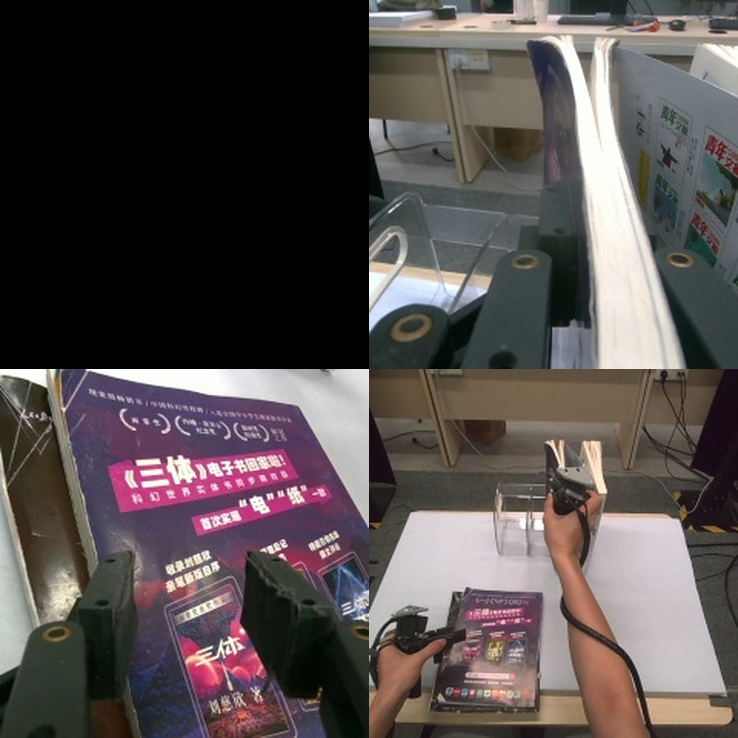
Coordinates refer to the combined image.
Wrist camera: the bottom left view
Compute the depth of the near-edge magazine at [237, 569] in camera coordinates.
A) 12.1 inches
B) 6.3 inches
B

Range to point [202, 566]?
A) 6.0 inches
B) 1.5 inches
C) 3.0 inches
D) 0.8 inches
A

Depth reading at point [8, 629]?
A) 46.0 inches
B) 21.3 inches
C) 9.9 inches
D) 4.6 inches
D

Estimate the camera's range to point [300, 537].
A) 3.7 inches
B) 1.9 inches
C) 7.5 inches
C

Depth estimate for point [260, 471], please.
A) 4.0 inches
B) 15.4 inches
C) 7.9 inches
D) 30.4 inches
C

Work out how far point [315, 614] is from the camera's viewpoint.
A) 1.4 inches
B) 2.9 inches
B

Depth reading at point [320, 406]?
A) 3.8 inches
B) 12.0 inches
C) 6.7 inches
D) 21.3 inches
B

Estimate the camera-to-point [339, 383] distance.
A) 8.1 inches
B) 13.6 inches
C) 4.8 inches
B

